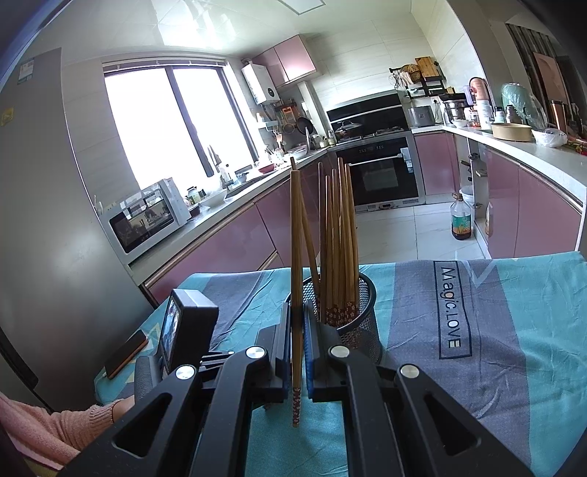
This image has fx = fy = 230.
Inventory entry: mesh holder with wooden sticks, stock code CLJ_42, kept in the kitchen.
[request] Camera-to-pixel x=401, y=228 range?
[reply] 1785mm
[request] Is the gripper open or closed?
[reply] Closed, or nearly closed
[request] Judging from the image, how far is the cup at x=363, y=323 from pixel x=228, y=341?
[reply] 228mm
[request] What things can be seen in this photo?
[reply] A black gripper, wooden sticks in a mesh holder, a table with a blue and grey cloth, a microwave, an oven, kitchen cabinets, a window and part of a person's arm.
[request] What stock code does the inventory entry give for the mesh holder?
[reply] CLJ_42
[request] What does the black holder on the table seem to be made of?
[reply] Metal mesh
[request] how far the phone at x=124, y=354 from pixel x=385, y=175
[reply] 2325mm
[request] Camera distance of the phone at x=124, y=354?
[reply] 347mm
